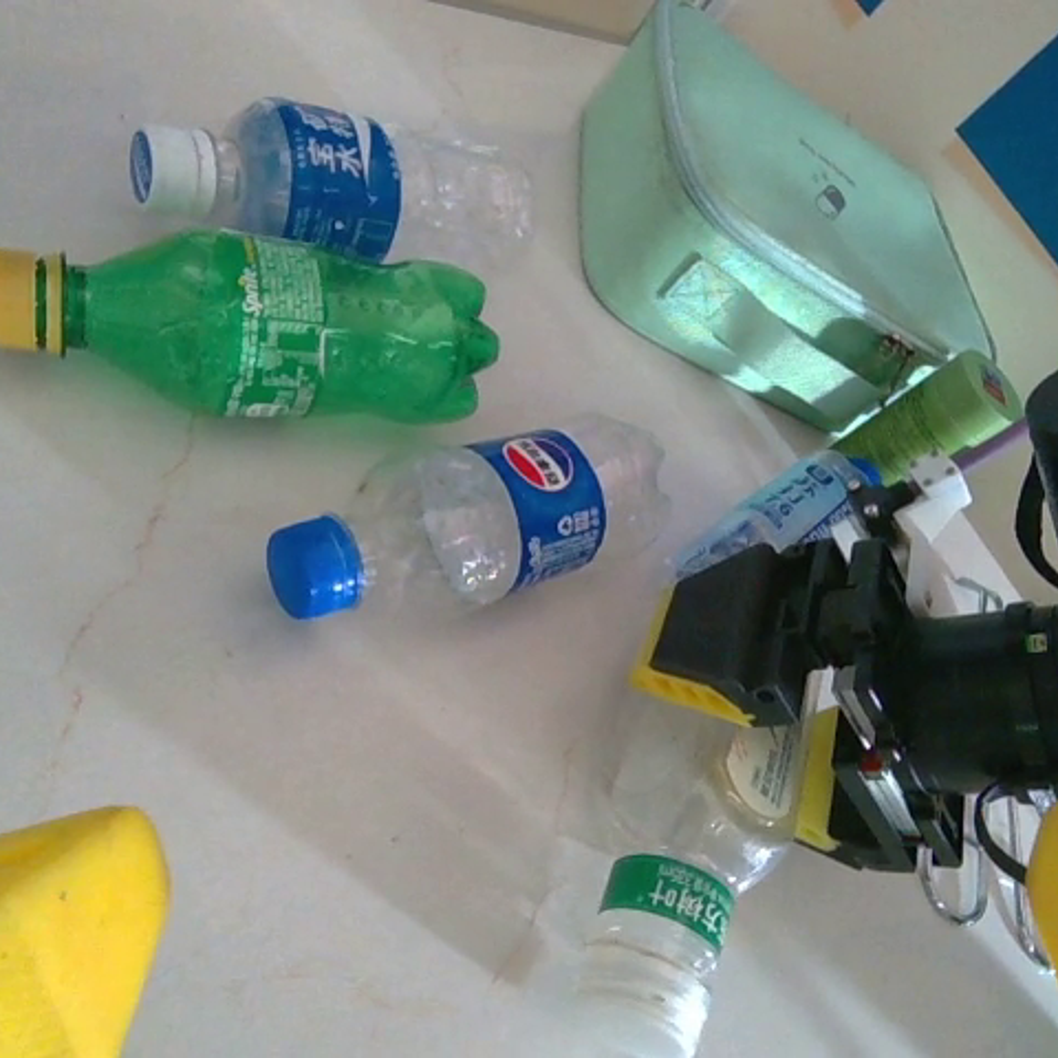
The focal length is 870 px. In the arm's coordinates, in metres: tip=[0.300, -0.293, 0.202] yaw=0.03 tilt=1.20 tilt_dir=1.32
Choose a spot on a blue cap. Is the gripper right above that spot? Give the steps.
Blue cap: pixel (311, 556)
Going straight down, the gripper lands at: (180, 1045)
Error right in the picture ≈ -0.004 m
Error up in the picture ≈ 0.123 m
Picture right, in the arm's axes = (cos(yaw), sin(yaw)) = (cos(0.03), sin(0.03)) = (1.000, 0.030)
Picture up, in the arm's axes = (-sin(yaw), cos(yaw)) = (-0.030, 1.000)
Move = error right * picture right + error up * picture up = -0.004 * (1.000, 0.030) + 0.123 * (-0.030, 1.000) = (-0.008, 0.123) m
Goal = tip + move = (0.300, -0.293) + (-0.008, 0.123) = (0.292, -0.170) m
Distance to move = sqrt((-0.008)^2 + 0.123^2) = 0.123 m
Lined up (within 0.02 m)? 0.123 >= 0.02, so no
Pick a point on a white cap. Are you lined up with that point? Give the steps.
White cap: pixel (170, 159)
Going straight down, the gripper lands at: (180, 1045)
Error right in the picture ≈ -0.084 m
Error up in the picture ≈ 0.254 m
Picture right, in the arm's axes = (cos(yaw), sin(yaw)) = (cos(0.03), sin(0.03)) = (1.000, 0.030)
Picture up, in the arm's axes = (-sin(yaw), cos(yaw)) = (-0.030, 1.000)
Move = error right * picture right + error up * picture up = -0.084 * (1.000, 0.030) + 0.254 * (-0.030, 1.000) = (-0.092, 0.251) m
Goal = tip + move = (0.300, -0.293) + (-0.092, 0.251) = (0.208, -0.042) m
Distance to move = sqrt((-0.092)^2 + 0.251^2) = 0.267 m
Lined up (within 0.02 m)? 0.267 >= 0.02, so no
